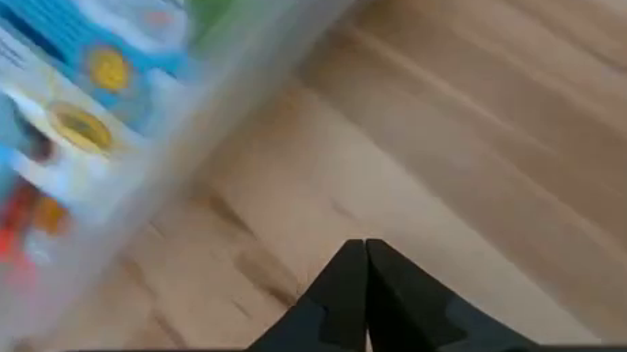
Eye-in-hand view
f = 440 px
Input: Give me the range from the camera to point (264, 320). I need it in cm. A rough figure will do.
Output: I'd say 13 cm.
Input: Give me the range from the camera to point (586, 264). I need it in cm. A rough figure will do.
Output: I'd say 9 cm.
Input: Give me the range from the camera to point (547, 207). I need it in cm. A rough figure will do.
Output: I'd say 9 cm.
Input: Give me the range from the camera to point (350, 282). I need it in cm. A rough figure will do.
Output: I'd say 8 cm.
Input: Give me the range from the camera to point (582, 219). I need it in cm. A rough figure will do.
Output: I'd say 9 cm.
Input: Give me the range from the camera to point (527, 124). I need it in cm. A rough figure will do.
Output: I'd say 10 cm.
